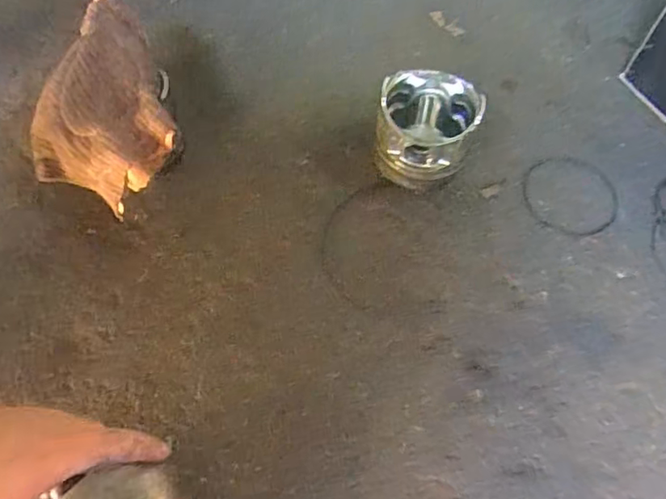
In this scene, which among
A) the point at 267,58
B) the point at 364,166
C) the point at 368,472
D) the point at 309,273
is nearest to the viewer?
the point at 368,472

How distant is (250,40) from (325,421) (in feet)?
1.54

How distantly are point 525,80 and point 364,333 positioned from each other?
0.36 metres

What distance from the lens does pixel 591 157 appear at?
0.61 m

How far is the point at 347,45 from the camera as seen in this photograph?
72.2 centimetres

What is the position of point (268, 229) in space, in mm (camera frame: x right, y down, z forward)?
(-62, -19, 561)

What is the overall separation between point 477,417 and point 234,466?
0.20 meters

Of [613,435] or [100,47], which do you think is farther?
[100,47]

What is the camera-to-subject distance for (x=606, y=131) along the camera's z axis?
625 mm

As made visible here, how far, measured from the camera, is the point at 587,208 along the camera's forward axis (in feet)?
1.91

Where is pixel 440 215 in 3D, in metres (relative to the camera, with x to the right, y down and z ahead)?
(0.105, -0.033, 0.568)

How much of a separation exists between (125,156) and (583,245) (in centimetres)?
43.5

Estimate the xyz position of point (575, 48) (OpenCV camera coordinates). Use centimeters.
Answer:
(28.9, -23.9, 68.7)

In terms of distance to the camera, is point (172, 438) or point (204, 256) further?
point (204, 256)

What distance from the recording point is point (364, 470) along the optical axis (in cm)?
46.0

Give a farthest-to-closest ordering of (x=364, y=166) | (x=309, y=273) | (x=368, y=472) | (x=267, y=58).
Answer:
(x=267, y=58)
(x=364, y=166)
(x=309, y=273)
(x=368, y=472)

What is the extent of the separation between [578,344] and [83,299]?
445 mm

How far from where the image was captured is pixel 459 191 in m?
0.58

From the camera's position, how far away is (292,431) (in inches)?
18.58

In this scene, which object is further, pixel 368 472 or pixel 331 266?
pixel 331 266

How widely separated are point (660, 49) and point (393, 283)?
0.38 meters

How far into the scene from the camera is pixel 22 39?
0.68 meters

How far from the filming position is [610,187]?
1.948ft
